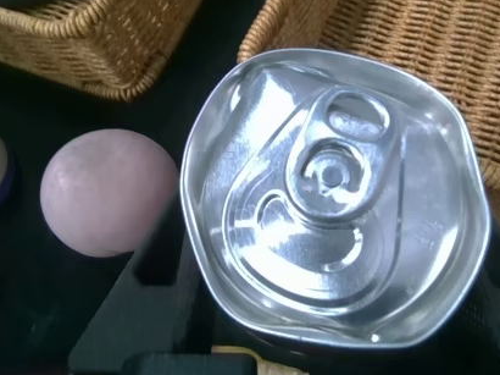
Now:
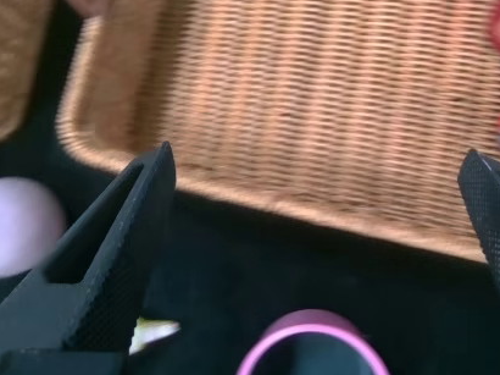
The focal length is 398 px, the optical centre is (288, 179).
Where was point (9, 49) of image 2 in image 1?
out of view
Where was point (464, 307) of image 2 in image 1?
out of view
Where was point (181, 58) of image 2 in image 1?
[357, 39]
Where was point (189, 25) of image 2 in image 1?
[372, 7]
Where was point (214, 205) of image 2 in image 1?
hidden
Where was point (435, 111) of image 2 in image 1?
out of view
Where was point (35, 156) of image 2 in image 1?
[159, 124]
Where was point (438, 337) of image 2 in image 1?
out of view
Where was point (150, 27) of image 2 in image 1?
out of view
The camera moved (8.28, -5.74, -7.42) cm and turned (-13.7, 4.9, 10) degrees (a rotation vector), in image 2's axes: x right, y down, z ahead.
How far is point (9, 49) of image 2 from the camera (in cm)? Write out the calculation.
In image 1: out of view, so can't triangulate
Depth by eye ≈ 28.0 cm
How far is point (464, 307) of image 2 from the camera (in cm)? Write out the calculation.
In image 1: out of view, so can't triangulate
Depth by eye ≈ 26.6 cm
